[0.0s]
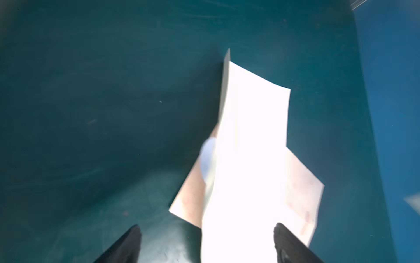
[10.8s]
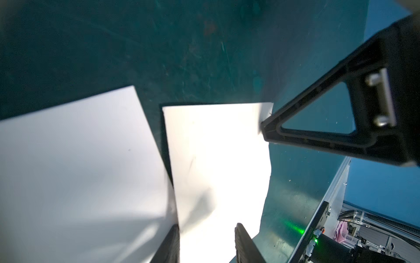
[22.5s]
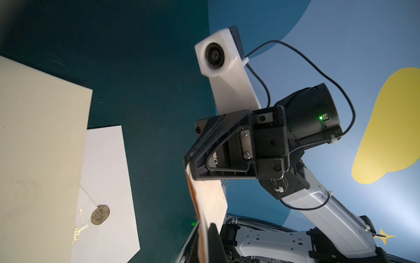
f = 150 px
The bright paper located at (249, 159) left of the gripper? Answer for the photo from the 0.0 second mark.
No
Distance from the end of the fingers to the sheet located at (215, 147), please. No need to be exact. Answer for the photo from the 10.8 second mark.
I estimate 5 centimeters.
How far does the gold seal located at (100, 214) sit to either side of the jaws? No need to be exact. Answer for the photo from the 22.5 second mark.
15 centimeters left.
